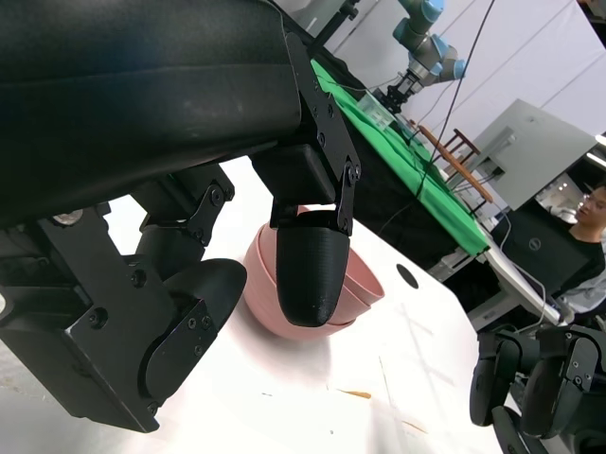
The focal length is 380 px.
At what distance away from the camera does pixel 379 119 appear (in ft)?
3.600

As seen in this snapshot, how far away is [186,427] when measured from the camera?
0.729ft

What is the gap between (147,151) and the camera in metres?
0.066

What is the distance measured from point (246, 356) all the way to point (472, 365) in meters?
0.466

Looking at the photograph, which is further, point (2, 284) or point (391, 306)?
point (391, 306)

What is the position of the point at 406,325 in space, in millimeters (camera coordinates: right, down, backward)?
(142, 143, -541)

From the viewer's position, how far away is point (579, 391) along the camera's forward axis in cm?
22.4

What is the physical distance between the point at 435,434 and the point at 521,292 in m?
1.101

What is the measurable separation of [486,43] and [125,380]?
2427mm

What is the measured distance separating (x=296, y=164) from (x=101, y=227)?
6.1 cm

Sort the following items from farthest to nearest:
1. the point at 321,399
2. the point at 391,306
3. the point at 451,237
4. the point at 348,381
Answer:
the point at 451,237
the point at 391,306
the point at 348,381
the point at 321,399

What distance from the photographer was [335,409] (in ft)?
1.050

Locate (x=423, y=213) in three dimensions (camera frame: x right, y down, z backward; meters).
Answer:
(0.338, -0.040, -1.097)

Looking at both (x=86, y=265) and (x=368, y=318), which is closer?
(x=86, y=265)

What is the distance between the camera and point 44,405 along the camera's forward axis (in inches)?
7.18

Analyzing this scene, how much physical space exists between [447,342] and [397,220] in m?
0.543

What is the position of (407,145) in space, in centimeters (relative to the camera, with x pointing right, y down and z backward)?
(34.6, -28.5, -130.5)

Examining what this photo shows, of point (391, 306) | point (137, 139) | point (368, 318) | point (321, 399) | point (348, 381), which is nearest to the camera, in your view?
point (137, 139)

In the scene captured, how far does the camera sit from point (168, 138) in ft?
0.220

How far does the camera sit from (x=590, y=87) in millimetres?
2166

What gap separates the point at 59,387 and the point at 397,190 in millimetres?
1022

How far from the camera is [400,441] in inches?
13.77

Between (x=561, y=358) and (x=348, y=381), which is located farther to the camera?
(x=348, y=381)
